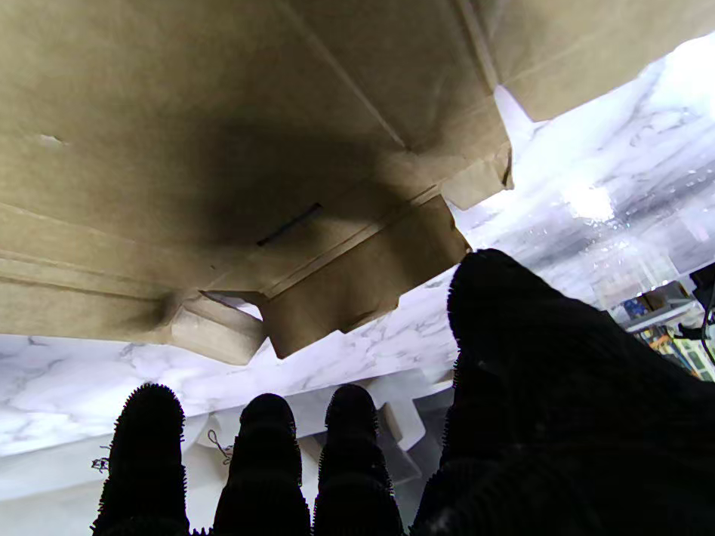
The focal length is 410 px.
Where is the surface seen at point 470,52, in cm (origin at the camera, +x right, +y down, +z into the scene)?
(2.9, -5.6, 10.9)

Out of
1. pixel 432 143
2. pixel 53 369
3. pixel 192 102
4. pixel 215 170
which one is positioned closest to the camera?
pixel 192 102

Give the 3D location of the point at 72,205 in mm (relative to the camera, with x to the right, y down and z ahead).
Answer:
(-77, -17, 109)

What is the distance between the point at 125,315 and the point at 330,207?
0.098m

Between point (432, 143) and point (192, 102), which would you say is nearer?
point (192, 102)

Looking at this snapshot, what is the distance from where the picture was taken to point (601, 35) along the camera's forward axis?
12.0 centimetres

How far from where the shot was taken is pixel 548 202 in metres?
0.219

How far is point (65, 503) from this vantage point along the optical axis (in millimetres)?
503

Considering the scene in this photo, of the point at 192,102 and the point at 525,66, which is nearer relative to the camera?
the point at 192,102

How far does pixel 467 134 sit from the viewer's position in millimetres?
140

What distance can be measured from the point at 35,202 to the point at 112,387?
19.2cm

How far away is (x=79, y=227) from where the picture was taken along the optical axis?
0.117 m

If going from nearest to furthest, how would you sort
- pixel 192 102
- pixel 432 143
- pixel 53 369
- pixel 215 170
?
pixel 192 102 < pixel 215 170 < pixel 432 143 < pixel 53 369

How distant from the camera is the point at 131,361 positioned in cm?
22.5

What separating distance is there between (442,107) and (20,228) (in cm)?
12.4

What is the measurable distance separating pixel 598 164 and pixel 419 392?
3.101 feet

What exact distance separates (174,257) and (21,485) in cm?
54.2

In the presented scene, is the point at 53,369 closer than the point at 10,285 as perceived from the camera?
No

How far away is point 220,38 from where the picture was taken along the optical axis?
0.083 m

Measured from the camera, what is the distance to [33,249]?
0.389 ft

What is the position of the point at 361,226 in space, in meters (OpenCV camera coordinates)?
(0.001, -0.017, 0.172)

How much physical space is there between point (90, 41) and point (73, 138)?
25mm

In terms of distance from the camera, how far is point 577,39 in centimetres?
11.9
